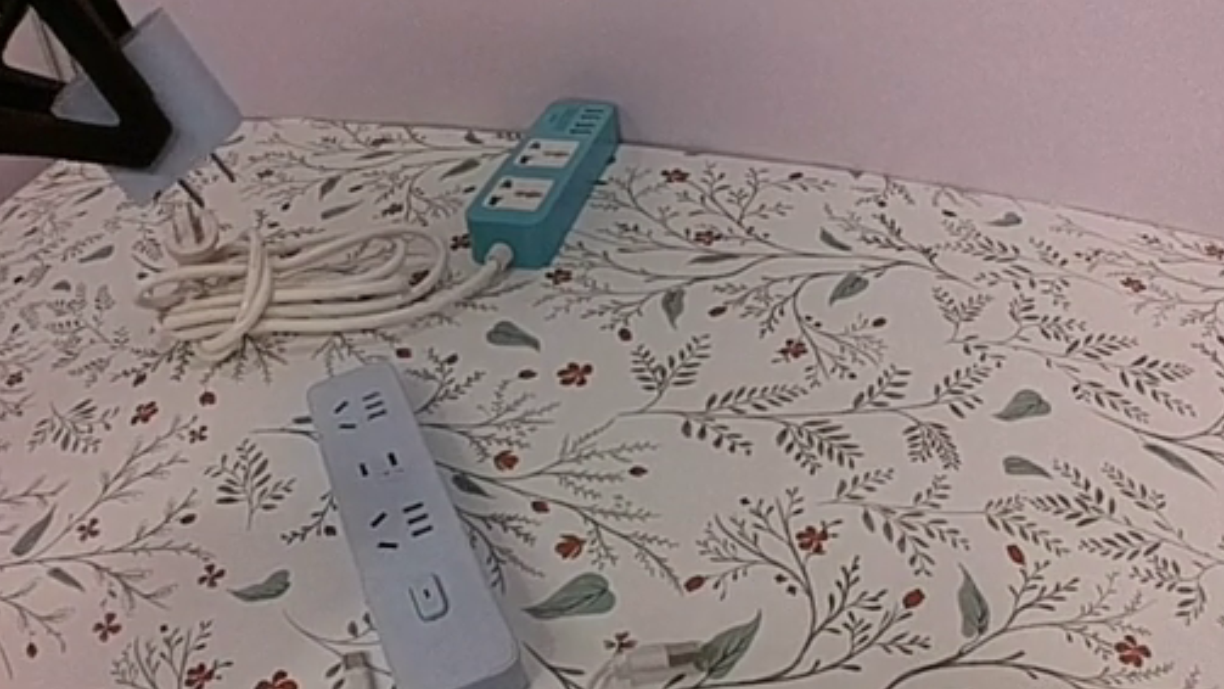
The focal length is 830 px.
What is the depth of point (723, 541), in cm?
32.2
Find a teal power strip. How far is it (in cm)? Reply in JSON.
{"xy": [529, 203], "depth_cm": 46.5}
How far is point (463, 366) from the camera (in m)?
0.41
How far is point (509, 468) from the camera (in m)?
0.36
